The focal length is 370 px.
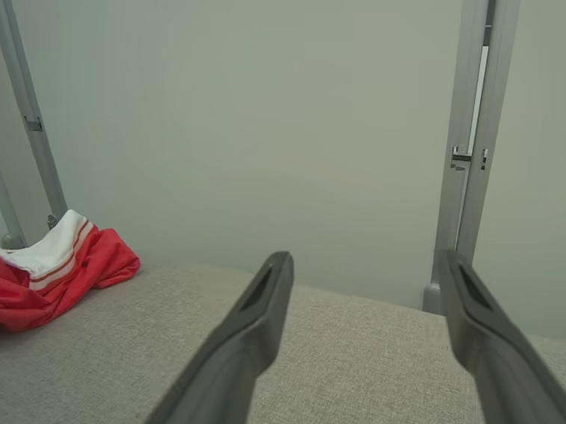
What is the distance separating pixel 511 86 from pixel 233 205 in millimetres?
527

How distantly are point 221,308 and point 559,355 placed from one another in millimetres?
333

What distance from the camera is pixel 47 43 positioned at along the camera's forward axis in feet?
2.691

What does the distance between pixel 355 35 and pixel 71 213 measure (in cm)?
45.2

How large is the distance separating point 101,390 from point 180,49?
57.1cm

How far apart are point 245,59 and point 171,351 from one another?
482 millimetres

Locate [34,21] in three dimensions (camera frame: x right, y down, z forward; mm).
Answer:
(-480, -372, 816)

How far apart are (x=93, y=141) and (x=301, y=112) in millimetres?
485

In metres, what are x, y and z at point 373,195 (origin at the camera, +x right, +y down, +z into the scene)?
(0.156, -0.029, 0.617)

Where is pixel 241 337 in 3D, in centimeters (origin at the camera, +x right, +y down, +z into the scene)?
(-0.9, 2.7, 8.1)

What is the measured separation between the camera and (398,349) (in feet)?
1.025

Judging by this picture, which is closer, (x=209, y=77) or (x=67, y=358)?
(x=67, y=358)

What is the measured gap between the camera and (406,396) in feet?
0.858

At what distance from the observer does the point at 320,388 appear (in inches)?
10.87

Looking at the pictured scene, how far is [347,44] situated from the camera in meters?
0.556

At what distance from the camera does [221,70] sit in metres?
0.667

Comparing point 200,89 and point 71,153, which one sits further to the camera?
point 71,153

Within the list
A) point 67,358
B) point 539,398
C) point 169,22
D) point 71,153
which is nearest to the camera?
point 539,398

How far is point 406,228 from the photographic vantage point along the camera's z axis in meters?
0.609

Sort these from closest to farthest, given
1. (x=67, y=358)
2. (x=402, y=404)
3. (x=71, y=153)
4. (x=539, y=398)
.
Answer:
(x=539, y=398)
(x=402, y=404)
(x=67, y=358)
(x=71, y=153)

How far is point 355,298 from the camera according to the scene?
1.333 ft

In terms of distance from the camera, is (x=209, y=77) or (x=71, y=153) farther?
(x=71, y=153)

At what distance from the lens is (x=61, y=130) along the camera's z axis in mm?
890
